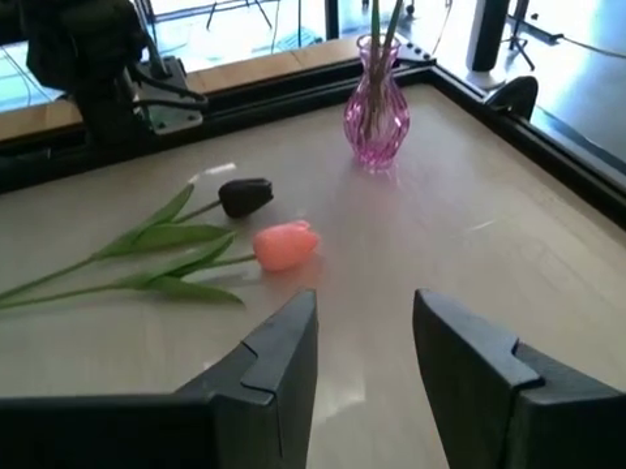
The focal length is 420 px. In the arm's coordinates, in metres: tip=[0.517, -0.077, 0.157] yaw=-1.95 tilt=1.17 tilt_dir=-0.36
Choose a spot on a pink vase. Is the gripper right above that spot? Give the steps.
Pink vase: pixel (376, 128)
Spot straight below the gripper: below the image
Offset right in the image: about 0.023 m
Offset up in the image: about 0.282 m
Image right, in the arm's axes = (cos(yaw), sin(yaw)) = (cos(-1.95), sin(-1.95)) = (-0.370, -0.929)
Image up, in the arm's axes = (-sin(yaw), cos(yaw)) = (0.929, -0.370)
Move = offset right * image right + offset up * image up = 0.023 * (-0.370, -0.929) + 0.282 * (0.929, -0.370) = (0.253, -0.126) m
Goal = tip + move = (0.517, -0.077) + (0.253, -0.126) = (0.770, -0.203) m
Distance to move = sqrt(0.253^2 + (-0.126)^2) = 0.283 m
Lined up (within 0.02 m)? 0.283 >= 0.02, so no
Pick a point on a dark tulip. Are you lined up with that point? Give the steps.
Dark tulip: pixel (245, 194)
Spot straight below the gripper: below the image
Offset right in the image: about -0.089 m
Offset up in the image: about 0.210 m
Image right, in the arm's axes = (cos(yaw), sin(yaw)) = (cos(-1.95), sin(-1.95)) = (-0.370, -0.929)
Image up, in the arm's axes = (-sin(yaw), cos(yaw)) = (0.929, -0.370)
Move = offset right * image right + offset up * image up = -0.089 * (-0.370, -0.929) + 0.210 * (0.929, -0.370) = (0.228, 0.005) m
Goal = tip + move = (0.517, -0.077) + (0.228, 0.005) = (0.745, -0.072) m
Distance to move = sqrt(0.228^2 + 0.005^2) = 0.228 m
Lined up (within 0.02 m)? 0.228 >= 0.02, so no
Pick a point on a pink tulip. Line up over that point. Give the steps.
Pink tulip: pixel (287, 241)
Spot straight below the gripper: below the image
Offset right in the image: about -0.050 m
Offset up in the image: about 0.156 m
Image right, in the arm's axes = (cos(yaw), sin(yaw)) = (cos(-1.95), sin(-1.95)) = (-0.370, -0.929)
Image up, in the arm's axes = (-sin(yaw), cos(yaw)) = (0.929, -0.370)
Move = offset right * image right + offset up * image up = -0.050 * (-0.370, -0.929) + 0.156 * (0.929, -0.370) = (0.163, -0.011) m
Goal = tip + move = (0.517, -0.077) + (0.163, -0.011) = (0.680, -0.088) m
Distance to move = sqrt(0.163^2 + (-0.011)^2) = 0.163 m
Lined up already (within 0.02 m)? 0.163 >= 0.02, so no
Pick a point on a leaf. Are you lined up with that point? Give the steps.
Leaf: pixel (183, 291)
Spot straight below the gripper: below the image
Offset right in the image: about -0.127 m
Offset up in the image: about 0.126 m
Image right, in the arm's axes = (cos(yaw), sin(yaw)) = (cos(-1.95), sin(-1.95)) = (-0.370, -0.929)
Image up, in the arm's axes = (-sin(yaw), cos(yaw)) = (0.929, -0.370)
Move = offset right * image right + offset up * image up = -0.127 * (-0.370, -0.929) + 0.126 * (0.929, -0.370) = (0.164, 0.071) m
Goal = tip + move = (0.517, -0.077) + (0.164, 0.071) = (0.681, -0.006) m
Distance to move = sqrt(0.164^2 + 0.071^2) = 0.179 m
Lined up (within 0.02 m)? 0.179 >= 0.02, so no
